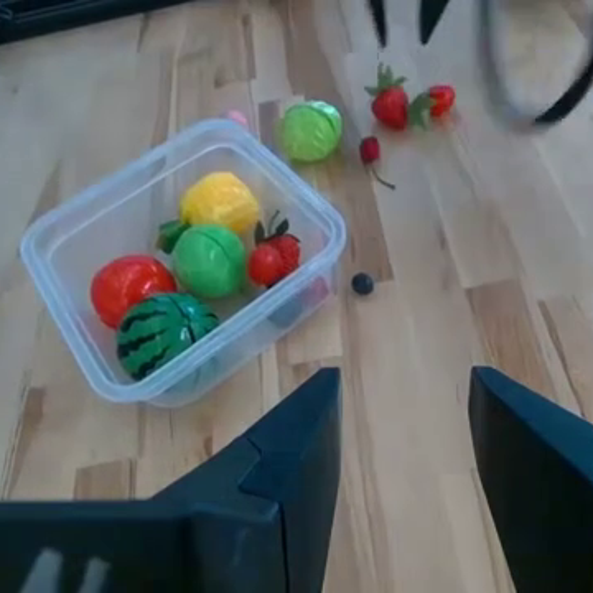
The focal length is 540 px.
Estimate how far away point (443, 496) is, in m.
0.301
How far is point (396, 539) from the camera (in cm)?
29.1
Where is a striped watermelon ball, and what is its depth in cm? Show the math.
Location: (158, 326)
Endpoints: (117, 356), (200, 301)
Size in the image = √((200 − 117)² + (356 − 301)²) = 100 px
Actual size ≈ 6.1 cm
Depth = focal length × actual size / size in the image = 540 × 6.1 / 100 = 32.9 cm
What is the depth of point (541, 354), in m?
0.341
